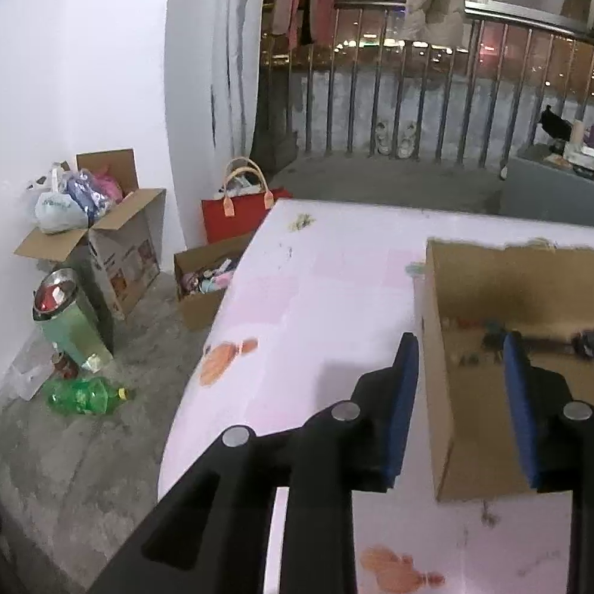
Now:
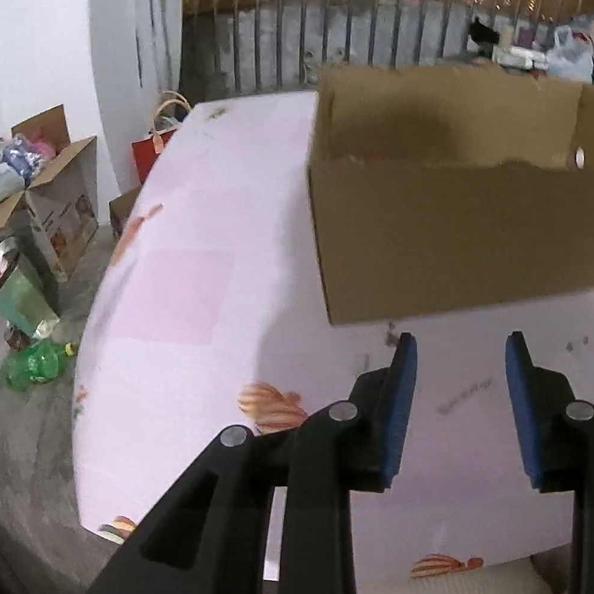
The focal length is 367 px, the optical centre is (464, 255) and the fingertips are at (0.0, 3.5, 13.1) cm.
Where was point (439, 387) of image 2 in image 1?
[520, 556]
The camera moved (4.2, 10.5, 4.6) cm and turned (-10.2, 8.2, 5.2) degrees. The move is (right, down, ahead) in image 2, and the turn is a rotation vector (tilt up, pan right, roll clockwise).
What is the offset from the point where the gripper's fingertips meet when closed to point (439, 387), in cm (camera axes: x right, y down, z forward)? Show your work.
Match in image 1: (520, 556)
Lens distortion: too large to triangulate
Depth by eye ≈ 19.8 cm
Right of the camera ≈ -1.4 cm
Down from the camera ≈ 7.5 cm
From the fingertips = (right, down, depth) - fingertips = (-1.4, 7.5, 19.8) - (0.0, 3.5, 13.1) = (-1.4, 4.0, 6.7) cm
Is that point where the fingertips would close? no
